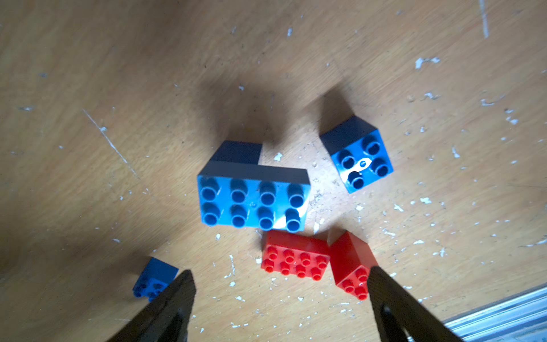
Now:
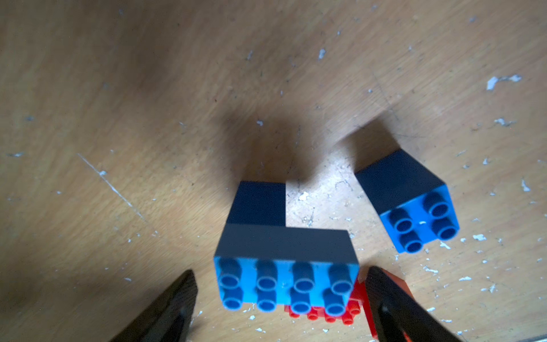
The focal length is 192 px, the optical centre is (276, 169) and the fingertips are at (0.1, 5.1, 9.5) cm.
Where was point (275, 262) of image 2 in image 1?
[245, 181]
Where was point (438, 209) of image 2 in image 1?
[372, 148]
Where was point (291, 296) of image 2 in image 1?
[259, 214]
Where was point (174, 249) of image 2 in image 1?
[162, 207]
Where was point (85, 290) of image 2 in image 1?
[73, 252]
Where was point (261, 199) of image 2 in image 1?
[239, 149]
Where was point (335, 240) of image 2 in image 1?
[294, 173]
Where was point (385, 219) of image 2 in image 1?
[335, 160]
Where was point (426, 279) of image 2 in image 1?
[386, 242]
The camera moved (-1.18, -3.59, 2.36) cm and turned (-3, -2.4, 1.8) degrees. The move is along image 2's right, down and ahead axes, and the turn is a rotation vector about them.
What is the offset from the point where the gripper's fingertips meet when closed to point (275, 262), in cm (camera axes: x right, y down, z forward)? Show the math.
In image 1: (245, 181)
Lens distortion: small
Without the rotation = (245, 181) rotated by (3, 2.4, -1.8) degrees = (253, 172)
Disparity in y = 172 - 262 = -90 px
Pixels from centre = 172 - 169 = 3 px
Depth = (focal length * move down - pixels from centre * move ahead) / disparity = (192 * (-3.59) - 3 * 2.36) / (-90) = (-689.28 - 7.08) / (-90) = -696.36 / (-90) = 7.7 cm
Right of the camera ~ -0.1 cm
Down from the camera ~ 3.5 cm
From the fingertips = (right, down, depth) - fingertips = (-0.1, 3.5, 7.7) - (0.1, 5.1, 9.5) = (-0.2, -1.6, -1.8) cm
Would closing now pinch that exact spot? no
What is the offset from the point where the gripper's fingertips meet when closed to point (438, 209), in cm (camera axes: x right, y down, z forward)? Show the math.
In image 1: (372, 148)
Lens distortion: small
Without the rotation = (372, 148) rotated by (3, 2.4, -1.8) degrees = (382, 134)
Disparity in y = 134 - 209 = -75 px
Pixels from centre = 134 - 169 = -35 px
Depth = (focal length * move down - pixels from centre * move ahead) / disparity = (192 * (-3.59) - (-35) * 2.36) / (-75) = (-689.28 - (-82.6)) / (-75) = -606.68 / (-75) = 8.1 cm
Right of the camera = (x - centre x) * depth / focal length = (438 - 276) * 8.1 / 192 = 6.8 cm
Down from the camera = (y - centre y) * depth / focal length = (209 - 169) * 8.1 / 192 = 1.7 cm
From the fingertips = (right, down, depth) - fingertips = (6.8, 1.7, 8.1) - (0.1, 5.1, 9.5) = (6.7, -3.4, -1.4) cm
Would closing now pinch that exact spot? no
